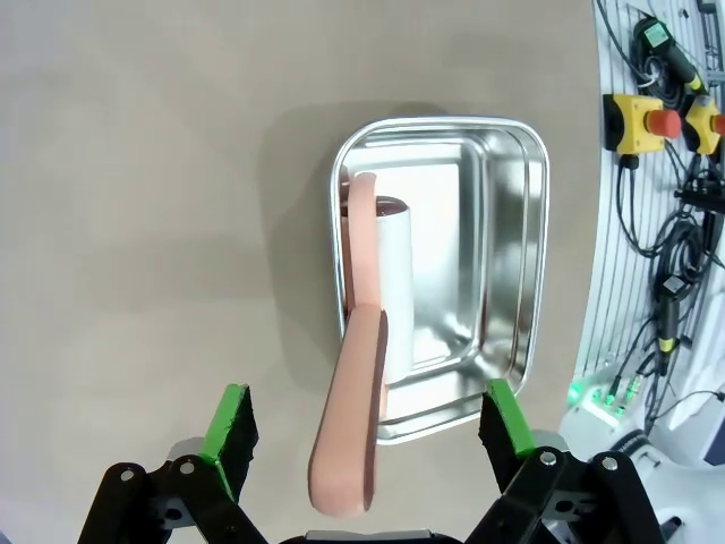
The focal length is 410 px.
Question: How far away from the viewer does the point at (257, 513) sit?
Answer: roughly 0.297 m

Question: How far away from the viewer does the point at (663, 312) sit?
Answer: roughly 0.591 m

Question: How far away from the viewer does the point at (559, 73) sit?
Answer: roughly 0.256 m

